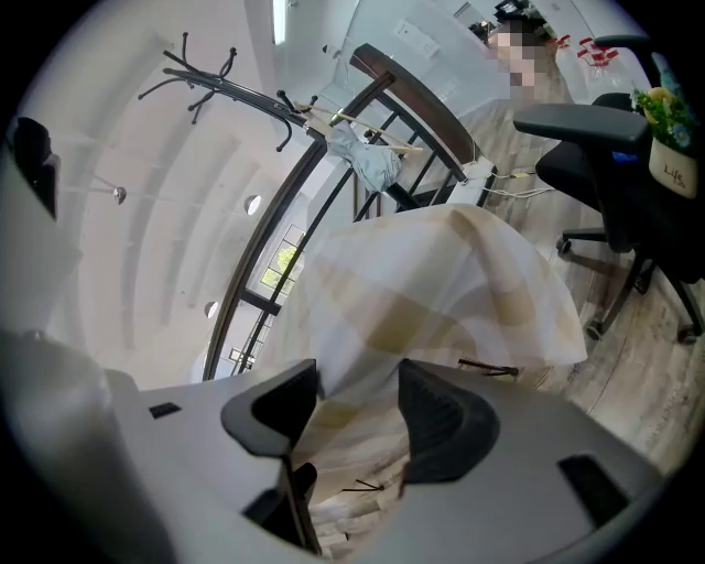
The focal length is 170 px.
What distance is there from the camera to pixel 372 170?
379 mm

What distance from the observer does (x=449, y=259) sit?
0.264ft

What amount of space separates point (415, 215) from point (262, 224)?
78.9cm

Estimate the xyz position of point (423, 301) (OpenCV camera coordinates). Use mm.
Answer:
(35, 10, 82)

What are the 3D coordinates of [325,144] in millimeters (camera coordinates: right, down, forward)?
(-90, -409, 413)

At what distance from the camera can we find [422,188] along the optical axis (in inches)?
66.31

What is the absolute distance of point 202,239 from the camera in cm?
321.6

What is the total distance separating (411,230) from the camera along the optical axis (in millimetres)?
99

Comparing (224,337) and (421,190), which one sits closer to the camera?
(224,337)

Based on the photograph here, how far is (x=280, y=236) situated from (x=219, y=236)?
222.4cm

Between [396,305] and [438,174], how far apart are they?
2.087 metres

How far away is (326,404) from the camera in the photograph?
0.264ft

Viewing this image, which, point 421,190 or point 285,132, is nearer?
point 421,190

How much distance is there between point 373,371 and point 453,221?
9.0 centimetres

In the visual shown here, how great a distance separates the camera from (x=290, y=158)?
2.982m

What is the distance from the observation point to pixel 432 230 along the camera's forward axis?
0.084 meters

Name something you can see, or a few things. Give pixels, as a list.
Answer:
- small pot (671, 167)
- black office chair (600, 137)

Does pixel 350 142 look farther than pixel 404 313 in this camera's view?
Yes
